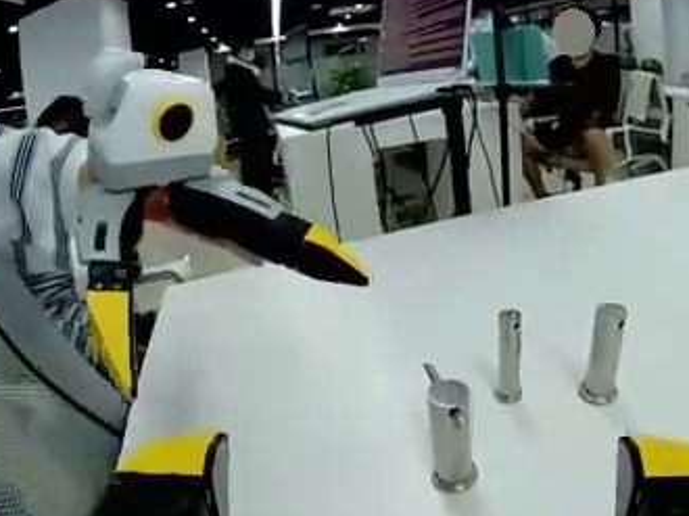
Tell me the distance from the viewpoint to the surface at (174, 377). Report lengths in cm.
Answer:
About 35.0 centimeters
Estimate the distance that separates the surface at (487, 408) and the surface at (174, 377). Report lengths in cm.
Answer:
About 25.2 centimeters
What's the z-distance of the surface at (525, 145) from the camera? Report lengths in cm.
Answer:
About 218.1 centimeters
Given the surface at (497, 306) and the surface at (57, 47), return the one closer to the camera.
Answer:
The surface at (497, 306)
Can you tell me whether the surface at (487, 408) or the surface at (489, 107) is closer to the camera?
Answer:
The surface at (487, 408)
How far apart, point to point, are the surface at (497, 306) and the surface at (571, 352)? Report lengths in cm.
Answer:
About 9.1 centimeters
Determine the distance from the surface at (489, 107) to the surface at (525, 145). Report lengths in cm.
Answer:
About 41.9 centimeters
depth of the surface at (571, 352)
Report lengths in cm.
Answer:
About 28.9 centimeters
